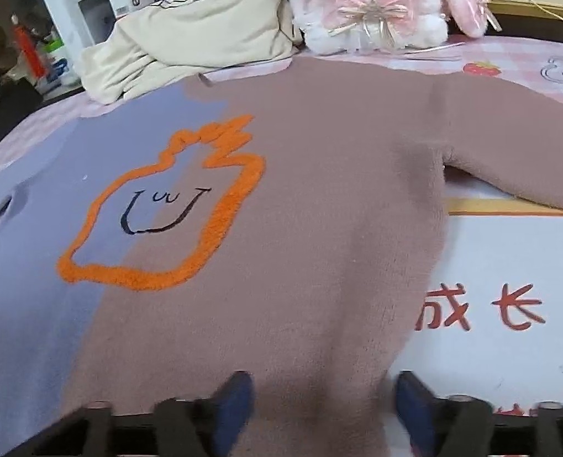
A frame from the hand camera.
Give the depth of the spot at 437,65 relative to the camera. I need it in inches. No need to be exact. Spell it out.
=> Fourteen inches
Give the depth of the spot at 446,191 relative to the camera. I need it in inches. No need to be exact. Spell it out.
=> Nine inches
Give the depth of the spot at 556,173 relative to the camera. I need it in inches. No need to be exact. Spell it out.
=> Eight inches
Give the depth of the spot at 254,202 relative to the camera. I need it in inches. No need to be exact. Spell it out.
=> Ten inches
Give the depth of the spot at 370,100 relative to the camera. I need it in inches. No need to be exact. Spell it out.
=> Twelve inches
